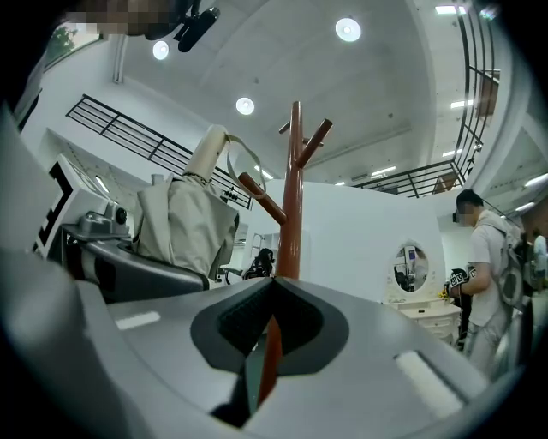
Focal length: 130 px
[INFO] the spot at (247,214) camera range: 3.62 m
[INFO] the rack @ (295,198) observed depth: 0.20 m
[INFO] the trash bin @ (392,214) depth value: trash bin not found
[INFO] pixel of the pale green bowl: not in view
